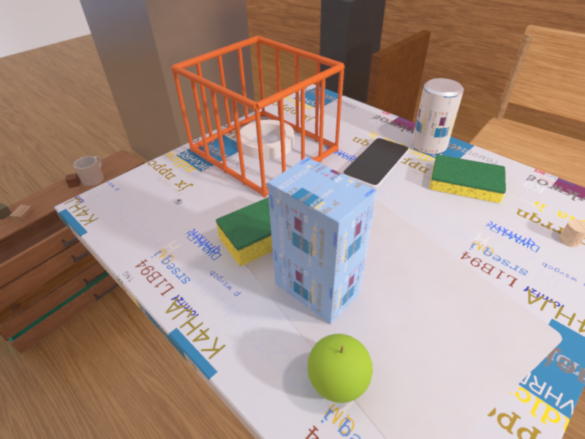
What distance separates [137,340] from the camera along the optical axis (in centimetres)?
150.4

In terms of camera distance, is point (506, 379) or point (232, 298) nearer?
point (506, 379)

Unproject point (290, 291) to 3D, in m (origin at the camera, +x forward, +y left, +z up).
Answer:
(0.503, 0.002, -0.092)

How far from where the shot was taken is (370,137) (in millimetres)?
790

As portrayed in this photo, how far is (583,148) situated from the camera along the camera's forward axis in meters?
1.58

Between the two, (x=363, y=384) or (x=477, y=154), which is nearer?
(x=363, y=384)

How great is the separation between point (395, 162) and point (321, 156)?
0.439 ft

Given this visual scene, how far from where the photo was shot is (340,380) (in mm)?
371

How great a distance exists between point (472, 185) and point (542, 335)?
25.5cm

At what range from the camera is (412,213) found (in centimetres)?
62.1

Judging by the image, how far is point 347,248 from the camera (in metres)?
0.41

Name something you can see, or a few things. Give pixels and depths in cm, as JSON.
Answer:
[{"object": "sponge", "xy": [247, 232], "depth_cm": 54.0}, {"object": "box", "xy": [319, 235], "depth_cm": 39.3}, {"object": "can", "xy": [436, 115], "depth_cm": 68.3}]

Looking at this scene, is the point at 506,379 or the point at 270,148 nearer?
the point at 506,379

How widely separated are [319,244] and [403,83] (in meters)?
1.82

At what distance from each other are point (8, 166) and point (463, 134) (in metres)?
2.85

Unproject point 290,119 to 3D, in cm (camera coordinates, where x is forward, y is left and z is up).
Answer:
(84.9, 0.4, 21.6)

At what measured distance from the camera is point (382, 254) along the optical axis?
0.56m

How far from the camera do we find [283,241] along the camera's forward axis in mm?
449
